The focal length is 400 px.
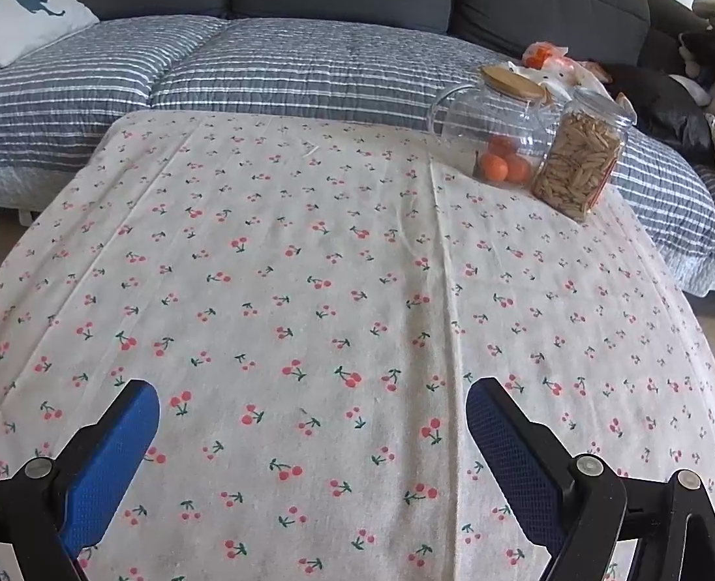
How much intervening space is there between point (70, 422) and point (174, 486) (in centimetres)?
8.2

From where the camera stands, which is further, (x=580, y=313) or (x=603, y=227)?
(x=603, y=227)

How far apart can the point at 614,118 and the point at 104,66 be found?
746 mm

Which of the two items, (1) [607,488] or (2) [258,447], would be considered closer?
(1) [607,488]

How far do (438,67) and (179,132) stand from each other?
16.42 inches

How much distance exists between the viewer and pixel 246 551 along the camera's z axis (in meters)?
0.17

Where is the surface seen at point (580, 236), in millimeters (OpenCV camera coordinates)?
(268, -60, 424)

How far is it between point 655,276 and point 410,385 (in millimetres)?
377

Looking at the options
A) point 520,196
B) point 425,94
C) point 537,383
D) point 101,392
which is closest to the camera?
point 101,392

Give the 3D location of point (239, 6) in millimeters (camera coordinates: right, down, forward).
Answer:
(-279, -715, 798)

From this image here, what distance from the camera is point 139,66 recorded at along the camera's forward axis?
51.6 centimetres

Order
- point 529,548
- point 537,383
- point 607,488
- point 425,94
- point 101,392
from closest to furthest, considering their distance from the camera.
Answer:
point 607,488, point 529,548, point 101,392, point 537,383, point 425,94

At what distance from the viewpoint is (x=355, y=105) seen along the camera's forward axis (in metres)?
0.52

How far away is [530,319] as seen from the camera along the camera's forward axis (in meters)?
0.32

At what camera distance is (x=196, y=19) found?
754 millimetres

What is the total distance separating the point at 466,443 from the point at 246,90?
20.56 inches

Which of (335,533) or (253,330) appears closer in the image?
(335,533)

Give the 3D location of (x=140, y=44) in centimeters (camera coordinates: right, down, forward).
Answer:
(-40.2, -47.1, 57.8)

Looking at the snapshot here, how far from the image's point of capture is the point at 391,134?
1.646 feet

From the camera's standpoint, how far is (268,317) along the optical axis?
28.4 cm

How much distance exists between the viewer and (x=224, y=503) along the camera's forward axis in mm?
189

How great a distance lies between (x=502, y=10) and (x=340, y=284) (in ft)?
3.08

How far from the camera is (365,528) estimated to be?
0.632 ft
